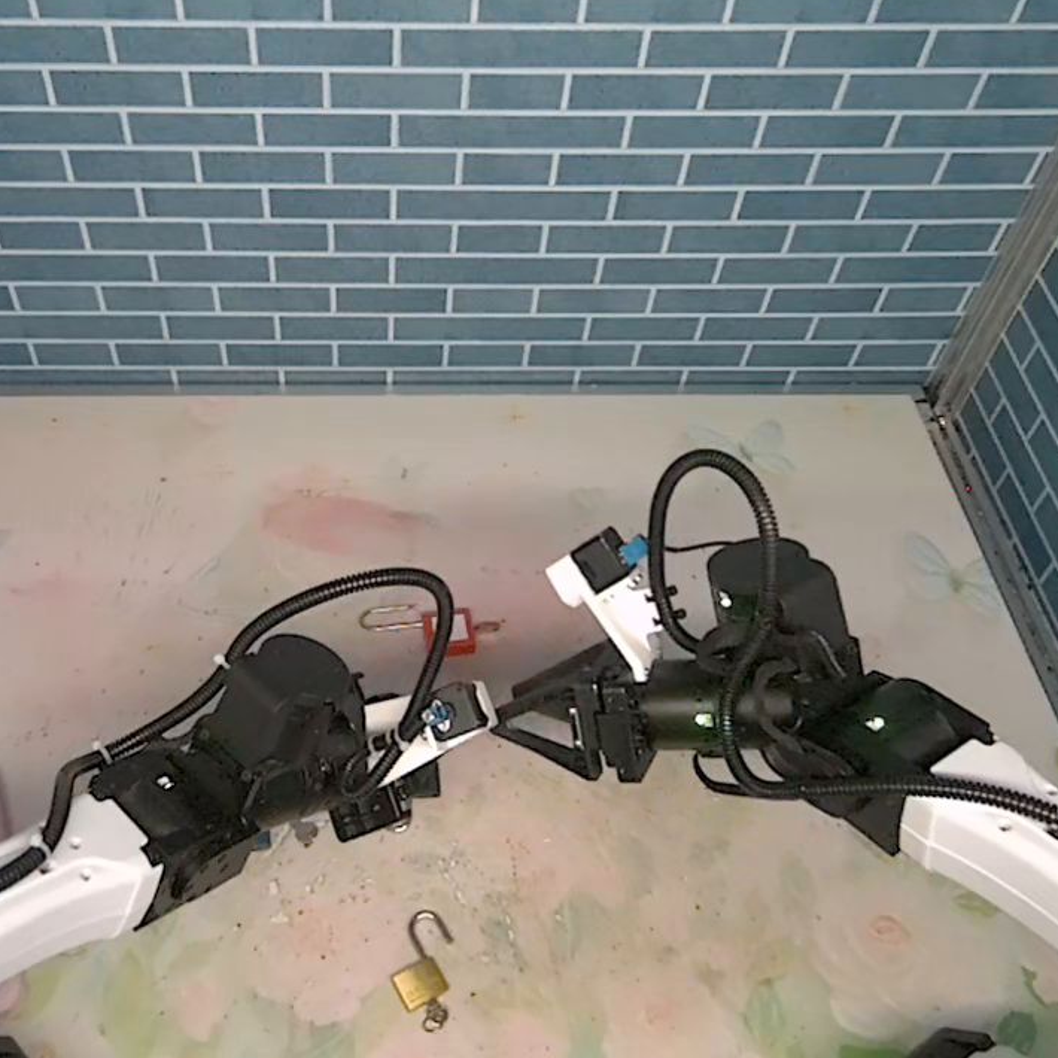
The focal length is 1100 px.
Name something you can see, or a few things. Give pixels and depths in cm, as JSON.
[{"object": "large brass padlock", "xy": [422, 985], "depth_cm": 84.2}]
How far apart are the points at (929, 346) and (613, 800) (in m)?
0.67
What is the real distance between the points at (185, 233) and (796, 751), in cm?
77.8
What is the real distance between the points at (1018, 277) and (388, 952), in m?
0.93
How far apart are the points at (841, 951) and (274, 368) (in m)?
0.80
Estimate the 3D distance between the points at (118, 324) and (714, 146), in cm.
64.1
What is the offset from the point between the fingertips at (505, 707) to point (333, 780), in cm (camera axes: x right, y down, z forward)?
-11.5, 3.6, -5.1
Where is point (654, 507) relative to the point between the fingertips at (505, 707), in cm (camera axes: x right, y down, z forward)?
7.9, -13.7, -9.2
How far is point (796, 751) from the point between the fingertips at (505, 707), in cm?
20.7
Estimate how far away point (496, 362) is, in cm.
124.3
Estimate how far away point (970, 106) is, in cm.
101.4
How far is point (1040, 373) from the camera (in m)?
1.11
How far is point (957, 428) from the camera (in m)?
1.27
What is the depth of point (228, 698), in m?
0.62
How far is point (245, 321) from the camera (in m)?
1.20
